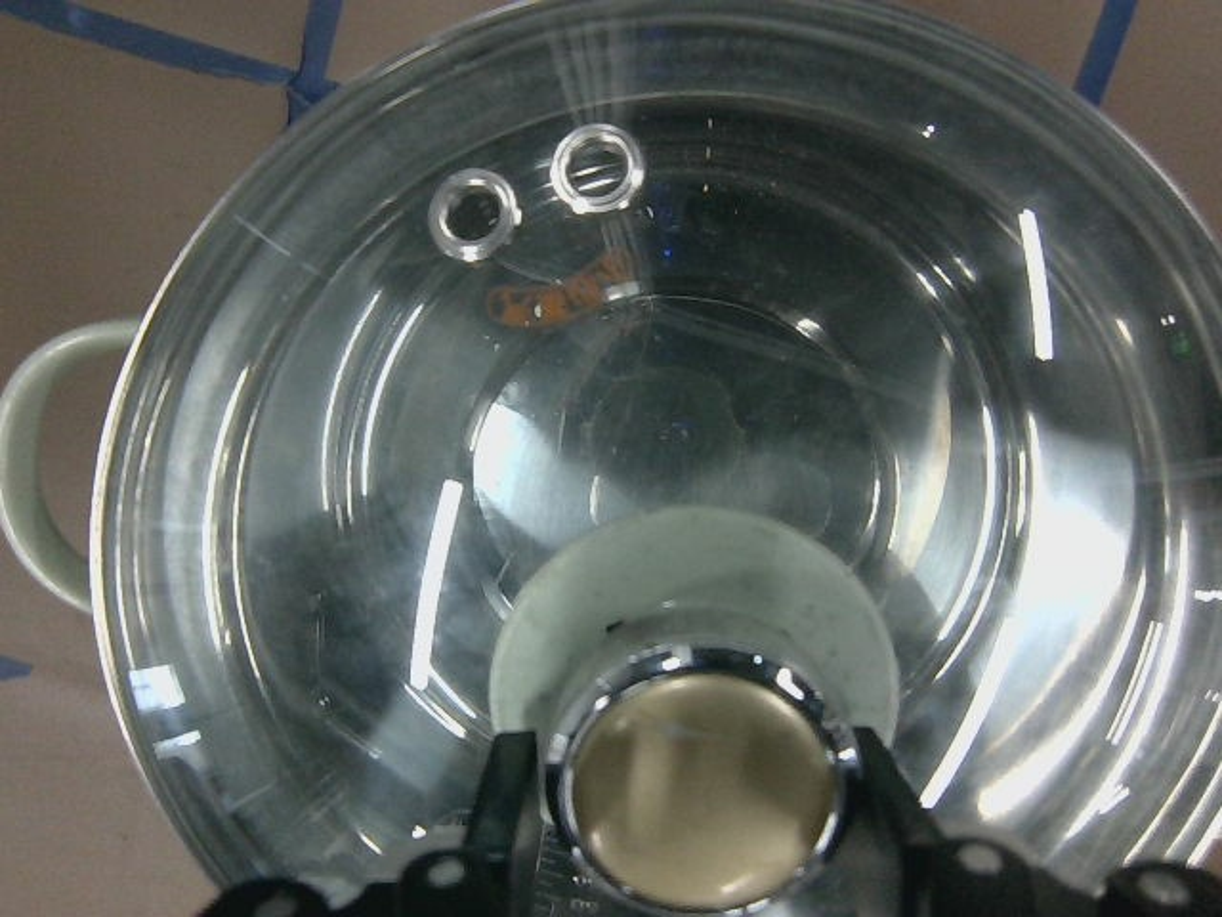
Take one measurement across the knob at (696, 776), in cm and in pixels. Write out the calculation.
True size ≈ 4.5 cm
Opposite edges: (547, 776), (850, 776)
Apparent size = 850 - 547 = 303 px
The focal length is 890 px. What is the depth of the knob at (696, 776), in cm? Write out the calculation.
Distance = focal length · true size / apparent size = 890 · 4.5 / 303 = 13.2 cm
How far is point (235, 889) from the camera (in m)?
0.10
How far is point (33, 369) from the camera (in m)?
0.18
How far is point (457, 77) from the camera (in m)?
0.16
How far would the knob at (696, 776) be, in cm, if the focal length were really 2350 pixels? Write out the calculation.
Distance = focal length · true size / apparent size = 2350 · 4.5 / 303 = 34.9 cm
